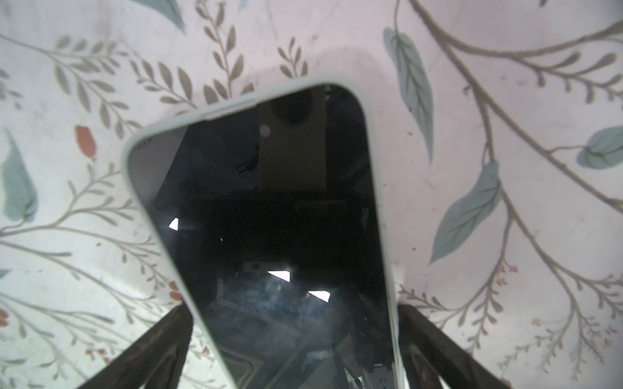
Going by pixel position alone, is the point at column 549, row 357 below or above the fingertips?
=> Below
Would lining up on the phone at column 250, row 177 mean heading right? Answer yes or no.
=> No
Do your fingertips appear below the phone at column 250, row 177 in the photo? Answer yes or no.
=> Yes
